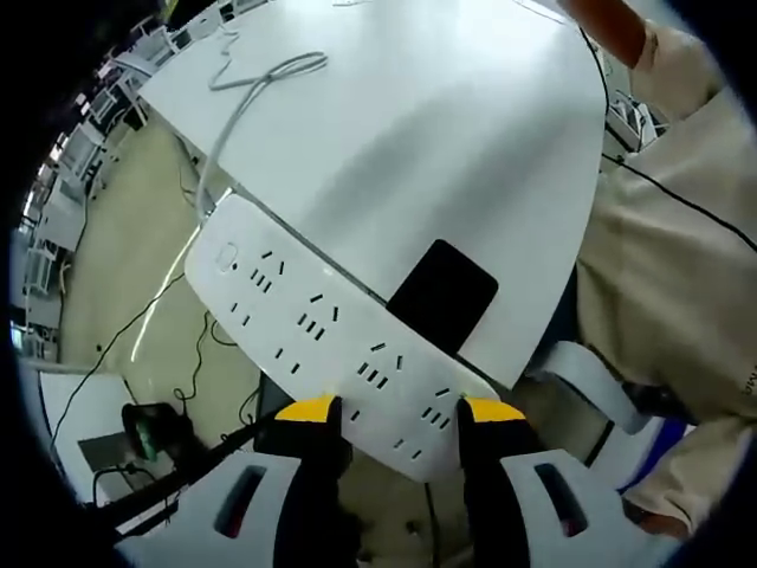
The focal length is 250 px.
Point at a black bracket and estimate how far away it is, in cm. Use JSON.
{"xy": [444, 296], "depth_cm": 14.3}
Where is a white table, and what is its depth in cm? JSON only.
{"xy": [450, 131], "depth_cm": 17.3}
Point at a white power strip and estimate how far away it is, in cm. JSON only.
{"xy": [308, 312], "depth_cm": 12.7}
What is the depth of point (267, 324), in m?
0.12
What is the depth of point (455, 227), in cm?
15.4
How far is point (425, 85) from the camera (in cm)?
18.8
